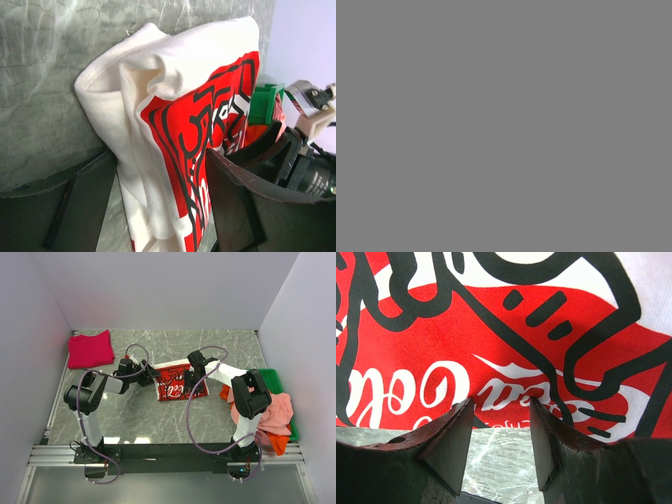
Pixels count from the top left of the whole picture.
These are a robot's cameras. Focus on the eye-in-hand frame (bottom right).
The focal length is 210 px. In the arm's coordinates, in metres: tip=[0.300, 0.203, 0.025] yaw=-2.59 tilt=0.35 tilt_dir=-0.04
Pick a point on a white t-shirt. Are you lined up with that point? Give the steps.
White t-shirt: pixel (493, 331)
Going straight down, the gripper lands at: (501, 402)
Offset right in the image ~ -0.002 m
Offset up in the image ~ 0.056 m
Image right, in the arm's axes = (cos(yaw), sin(yaw)) = (cos(-2.59), sin(-2.59)) = (-0.852, -0.524)
Image up, in the arm's axes = (-sin(yaw), cos(yaw)) = (0.524, -0.852)
Move = offset right * image right + offset up * image up = -0.002 * (-0.852, -0.524) + 0.056 * (0.524, -0.852) = (0.031, -0.047) m
Goal = tip + move = (0.300, 0.203) + (0.031, -0.047) = (0.331, 0.156) m
Length of the move = sqrt(0.031**2 + (-0.047)**2) = 0.056 m
Lined up (within 0.02 m)? 0.056 >= 0.02, so no
